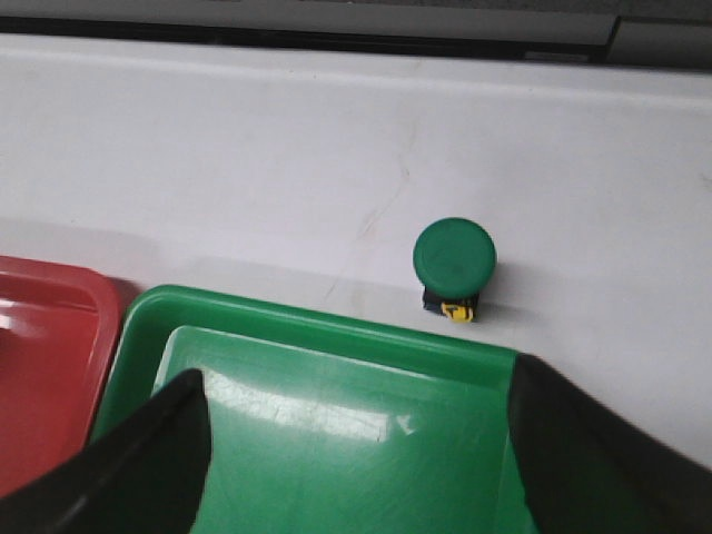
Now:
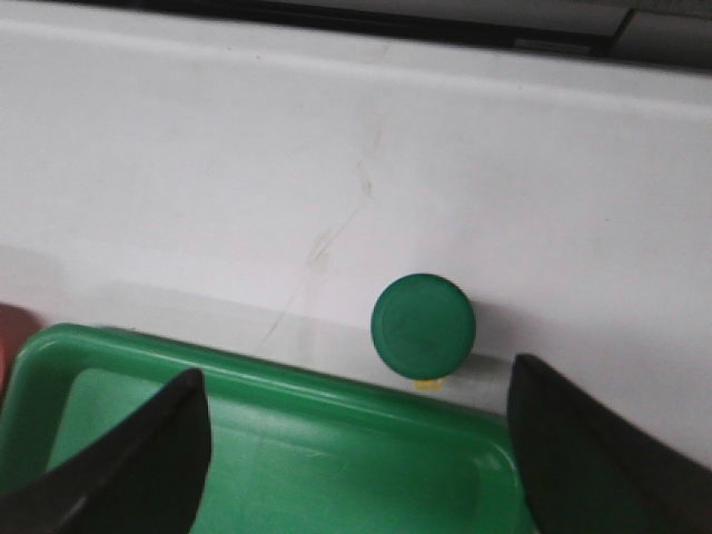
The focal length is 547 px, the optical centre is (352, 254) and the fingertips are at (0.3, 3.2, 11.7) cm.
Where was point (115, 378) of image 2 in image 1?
[203, 333]
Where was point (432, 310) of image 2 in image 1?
[461, 241]
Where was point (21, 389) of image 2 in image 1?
[132, 339]
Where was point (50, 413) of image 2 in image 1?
[152, 361]
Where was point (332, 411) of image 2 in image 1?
[379, 349]
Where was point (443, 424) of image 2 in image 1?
[473, 352]
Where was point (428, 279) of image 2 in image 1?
[457, 221]
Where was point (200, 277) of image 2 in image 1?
[271, 251]
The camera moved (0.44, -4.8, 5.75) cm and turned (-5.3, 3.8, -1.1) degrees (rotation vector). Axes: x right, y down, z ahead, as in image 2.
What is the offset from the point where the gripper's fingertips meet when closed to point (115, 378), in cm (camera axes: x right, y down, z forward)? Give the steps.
Same point in image 1: (203, 333)
Lens distortion: small
Corrected for the turn = (203, 333) rotated by (5.3, -3.8, 1.1) degrees = (164, 280)
Disparity in y = 280 - 378 = -98 px
Pixels from centre = 280 - 254 = 26 px
Depth = (focal length * move down - pixels from centre * move ahead) / disparity = (547 * (-4.8) - 26 * 5.75) / (-98) = (-2625.6 - 149.5) / (-98) = -2775.1 / (-98) = 28.3 cm
Right of the camera = (x - centre x) * depth / focal length = (115 - 352) * 28.3 / 547 = -12.3 cm
Down from the camera = (y - centre y) * depth / focal length = (378 - 254) * 28.3 / 547 = 6.4 cm
Offset = (right, down, depth) - fingertips = (-12.3, 6.4, 28.3) - (0.3, 3.2, 11.7) = (-12.6, 3.2, 16.6) cm
If I closed now, would that point be between the fingertips? no
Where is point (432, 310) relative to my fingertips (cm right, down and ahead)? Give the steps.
Same point in image 1: (461, 241)
Lens distortion: small
Corrected for the turn = (461, 241) rotated by (5.3, -3.8, 1.1) degrees = (425, 192)
Disparity in y = 192 - 310 = -118 px
Pixels from centre = 192 - 254 = -62 px
Depth = (focal length * move down - pixels from centre * move ahead) / disparity = (547 * (-4.8) - (-62) * 5.75) / (-118) = (-2625.6 - (-356.5)) / (-118) = -2269.1 / (-118) = 19.2 cm
Right of the camera = (x - centre x) * depth / focal length = (432 - 352) * 19.2 / 547 = 2.8 cm
Down from the camera = (y - centre y) * depth / focal length = (310 - 254) * 19.2 / 547 = 2.0 cm
Offset = (right, down, depth) - fingertips = (2.8, 2.0, 19.2) - (0.3, 3.2, 11.7) = (2.5, -1.2, 7.5) cm
If I closed now, would that point be between the fingertips? no
